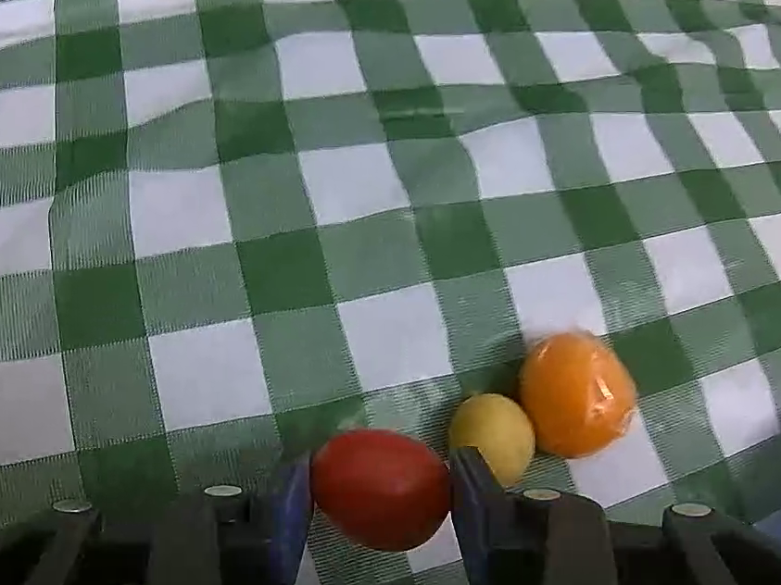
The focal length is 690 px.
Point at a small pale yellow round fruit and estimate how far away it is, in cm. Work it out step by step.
Location: (488, 423)
Edge pixels: (458, 407), (530, 460)
Apparent span = √((530 − 458)² + (460 − 407)²) = 89 px
True span ≈ 2.7 cm
Distance = focal length × true span ÷ apparent span = 690 × 2.7 ÷ 89 = 20.9 cm
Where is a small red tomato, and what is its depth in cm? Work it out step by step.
Location: (385, 490)
Edge pixels: (377, 549), (383, 430)
Apparent span = √((383 − 377)² + (549 − 430)²) = 119 px
True span ≈ 2.6 cm
Distance = focal length × true span ÷ apparent span = 690 × 2.6 ÷ 119 = 15.1 cm
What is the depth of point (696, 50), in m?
0.317
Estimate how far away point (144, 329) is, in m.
0.204
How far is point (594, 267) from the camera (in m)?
0.247
